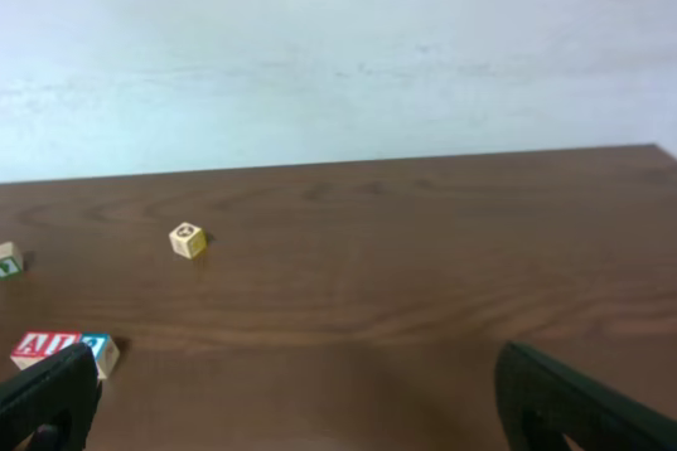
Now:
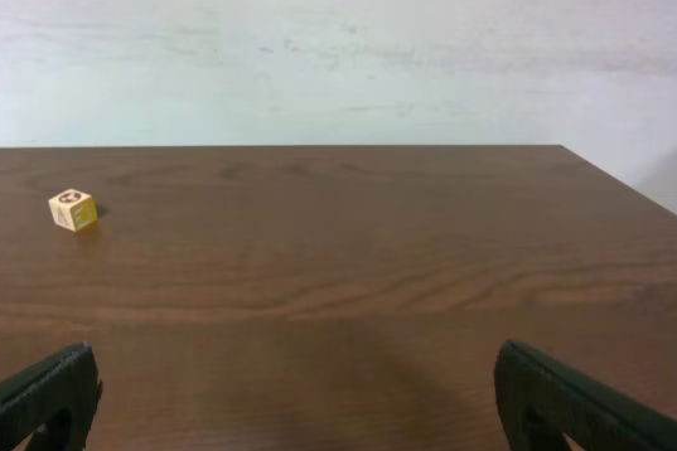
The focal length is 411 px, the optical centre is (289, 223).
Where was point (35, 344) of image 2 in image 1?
[177, 361]
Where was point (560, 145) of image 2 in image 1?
[654, 144]
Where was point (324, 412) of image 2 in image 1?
[405, 428]
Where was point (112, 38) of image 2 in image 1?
[206, 77]
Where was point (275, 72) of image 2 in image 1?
[351, 94]
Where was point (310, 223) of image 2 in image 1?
[388, 247]
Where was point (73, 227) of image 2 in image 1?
[189, 255]
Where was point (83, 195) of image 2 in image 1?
[195, 229]
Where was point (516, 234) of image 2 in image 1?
[591, 256]
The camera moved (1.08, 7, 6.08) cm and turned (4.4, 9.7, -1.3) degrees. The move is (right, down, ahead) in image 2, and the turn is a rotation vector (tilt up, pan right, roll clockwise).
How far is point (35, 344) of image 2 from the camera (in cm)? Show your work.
Match in image 1: (177, 361)
Lens distortion: small
With the camera's turn undone = (177, 361) rotated by (-4.4, -9.7, 1.3) degrees = (89, 404)
Shift in y = 404 - 344 = 60 px
Pixels from centre = 404 - 223 = 181 px
Depth = (focal length · move down - pixels from centre · move ahead) / shift = (411 · 7 - 181 · 6.08) / 60 = (2877 - 1100.48) / 60 = 1776.52 / 60 = 29.6 cm
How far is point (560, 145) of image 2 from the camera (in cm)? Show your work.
Match in image 1: (654, 144)
Lens distortion: small
With the camera's turn undone = (654, 144) rotated by (-4.4, -9.7, 1.3) degrees = (543, 190)
Shift in y = 190 - 145 = 45 px
Pixels from centre = 190 - 223 = -33 px
Depth = (focal length · move down - pixels from centre · move ahead) / shift = (411 · 7 - (-33) · 6.08) / 45 = (2877 - (-200.64)) / 45 = 3077.64 / 45 = 68.4 cm
